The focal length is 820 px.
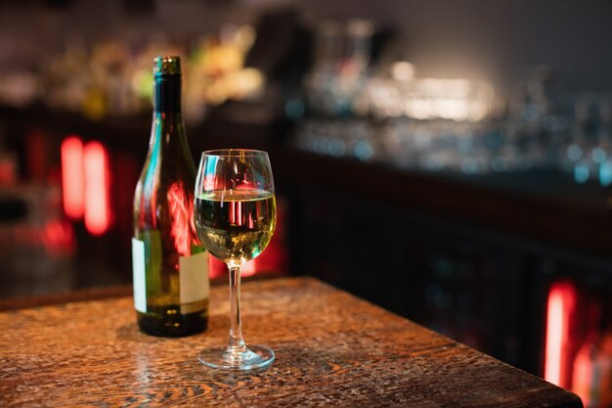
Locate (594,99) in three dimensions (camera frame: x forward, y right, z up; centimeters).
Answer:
(284, 100, 36)

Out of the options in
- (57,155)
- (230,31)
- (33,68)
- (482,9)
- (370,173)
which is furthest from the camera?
(33,68)

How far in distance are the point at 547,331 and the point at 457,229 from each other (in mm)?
435

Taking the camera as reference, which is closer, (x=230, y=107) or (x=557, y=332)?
(x=557, y=332)

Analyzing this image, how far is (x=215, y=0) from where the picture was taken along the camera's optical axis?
579cm

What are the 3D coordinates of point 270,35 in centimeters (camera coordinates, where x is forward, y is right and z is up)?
(460, -20, 95)

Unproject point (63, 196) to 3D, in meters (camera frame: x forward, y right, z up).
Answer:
(6.71, -1.99, 0.06)

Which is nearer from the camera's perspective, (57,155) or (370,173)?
(370,173)

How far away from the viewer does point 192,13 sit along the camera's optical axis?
6.43 meters

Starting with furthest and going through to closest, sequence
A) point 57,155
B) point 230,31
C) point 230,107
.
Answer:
point 57,155 → point 230,31 → point 230,107

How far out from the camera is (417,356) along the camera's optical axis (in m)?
0.97

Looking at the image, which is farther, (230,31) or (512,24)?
(230,31)

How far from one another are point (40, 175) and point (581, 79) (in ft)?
17.9

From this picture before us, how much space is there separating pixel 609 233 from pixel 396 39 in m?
2.27

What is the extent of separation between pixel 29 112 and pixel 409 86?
176 inches

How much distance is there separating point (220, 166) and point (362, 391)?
30 cm

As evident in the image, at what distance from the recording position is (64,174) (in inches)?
261

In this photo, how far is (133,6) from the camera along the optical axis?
6977 millimetres

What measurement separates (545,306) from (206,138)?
7.51 ft

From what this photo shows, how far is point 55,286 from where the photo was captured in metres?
4.62

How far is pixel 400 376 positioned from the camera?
90cm

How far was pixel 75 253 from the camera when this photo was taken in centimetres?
615

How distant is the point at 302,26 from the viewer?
459 cm
